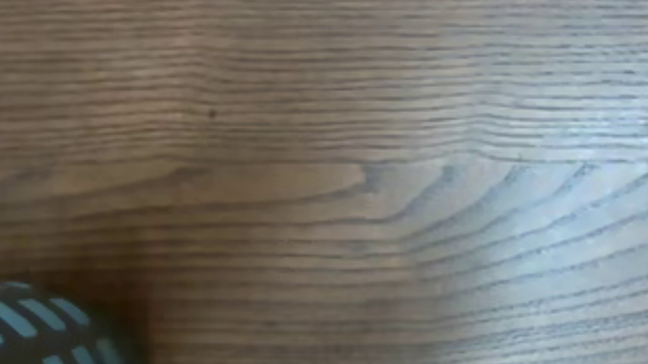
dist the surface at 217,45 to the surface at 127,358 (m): 0.146
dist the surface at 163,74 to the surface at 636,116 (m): 0.215
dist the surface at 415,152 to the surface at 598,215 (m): 0.087
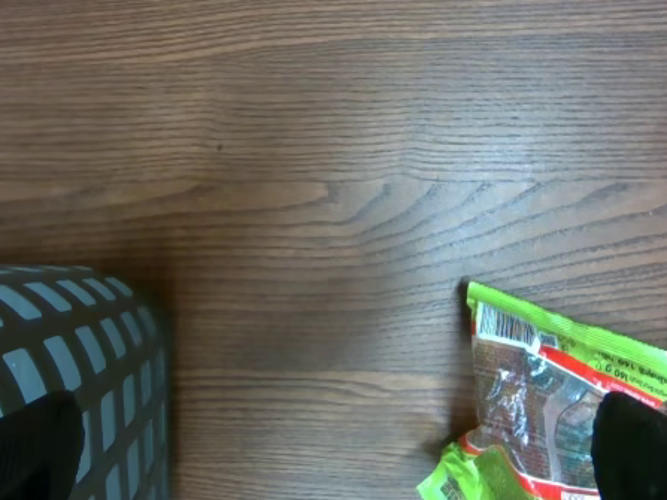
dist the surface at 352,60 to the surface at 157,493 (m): 0.282
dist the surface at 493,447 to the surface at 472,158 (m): 0.172
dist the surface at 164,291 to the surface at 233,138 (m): 0.113
